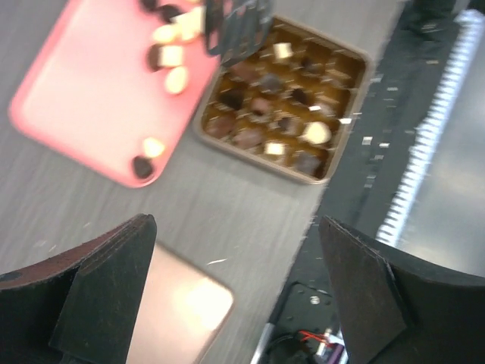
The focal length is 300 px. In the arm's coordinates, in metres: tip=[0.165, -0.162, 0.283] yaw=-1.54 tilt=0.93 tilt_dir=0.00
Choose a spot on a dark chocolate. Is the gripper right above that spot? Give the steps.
Dark chocolate: pixel (142, 166)
Going straight down, the gripper lands at: (230, 206)
Error right in the picture ≈ -0.120 m
Error up in the picture ≈ 0.055 m
Picture right, in the arm's axes = (cos(yaw), sin(yaw)) = (cos(-1.54), sin(-1.54)) = (0.031, -1.000)
Picture up, in the arm's axes = (-sin(yaw), cos(yaw)) = (1.000, 0.031)
Move = error right · picture right + error up · picture up = -0.120 · (0.031, -1.000) + 0.055 · (1.000, 0.031) = (0.051, 0.122) m
Goal = tip + move = (0.165, -0.162) + (0.051, 0.122) = (0.216, -0.040) m
Distance to move = √(0.051² + 0.122²) = 0.132 m
Lined up (within 0.02 m)? 0.132 ≥ 0.02, so no
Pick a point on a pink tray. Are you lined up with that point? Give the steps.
Pink tray: pixel (89, 100)
Going straight down, the gripper lands at: (230, 206)
Error right in the picture ≈ -0.197 m
Error up in the picture ≈ 0.147 m
Picture right, in the arm's axes = (cos(yaw), sin(yaw)) = (cos(-1.54), sin(-1.54)) = (0.031, -1.000)
Picture up, in the arm's axes = (-sin(yaw), cos(yaw)) = (1.000, 0.031)
Move = error right · picture right + error up · picture up = -0.197 · (0.031, -1.000) + 0.147 · (1.000, 0.031) = (0.141, 0.202) m
Goal = tip + move = (0.165, -0.162) + (0.141, 0.202) = (0.306, 0.040) m
Distance to move = √(0.141² + 0.202²) = 0.246 m
Lined up (within 0.02 m)? 0.246 ≥ 0.02, so no
